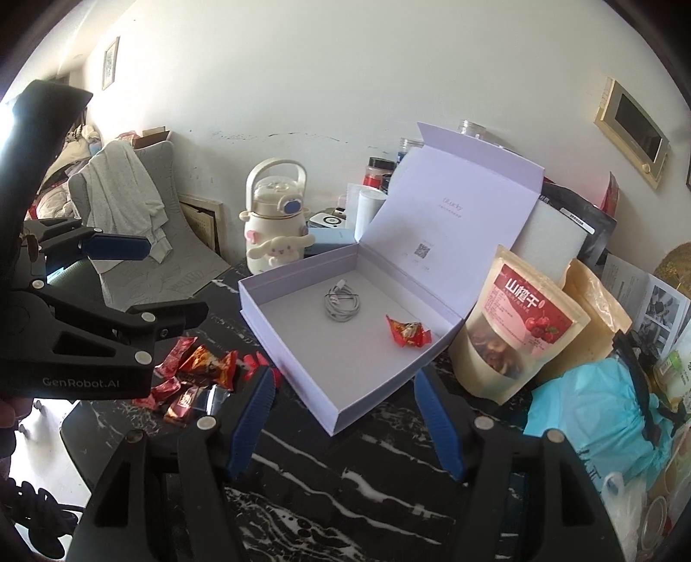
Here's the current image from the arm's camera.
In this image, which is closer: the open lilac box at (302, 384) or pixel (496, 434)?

pixel (496, 434)

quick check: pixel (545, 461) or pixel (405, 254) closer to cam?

pixel (545, 461)

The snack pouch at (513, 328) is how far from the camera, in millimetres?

258 mm

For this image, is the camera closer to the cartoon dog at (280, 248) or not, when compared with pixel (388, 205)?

yes

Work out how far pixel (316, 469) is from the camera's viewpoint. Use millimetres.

227 mm

